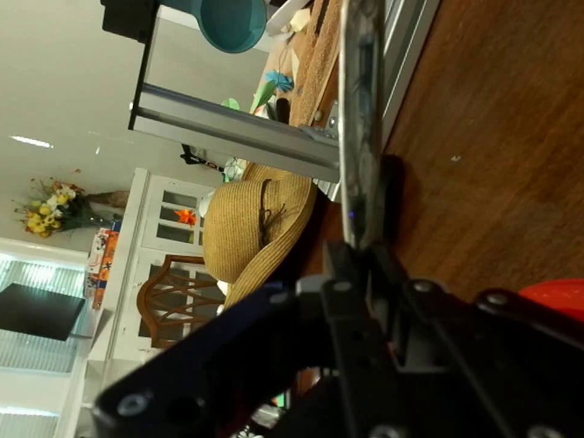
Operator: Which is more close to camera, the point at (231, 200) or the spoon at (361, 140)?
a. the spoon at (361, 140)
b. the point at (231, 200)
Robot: a. the spoon at (361, 140)
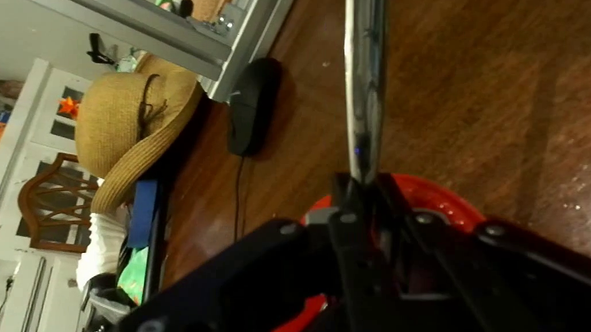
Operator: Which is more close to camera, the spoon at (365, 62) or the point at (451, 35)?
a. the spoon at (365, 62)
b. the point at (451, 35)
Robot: a. the spoon at (365, 62)
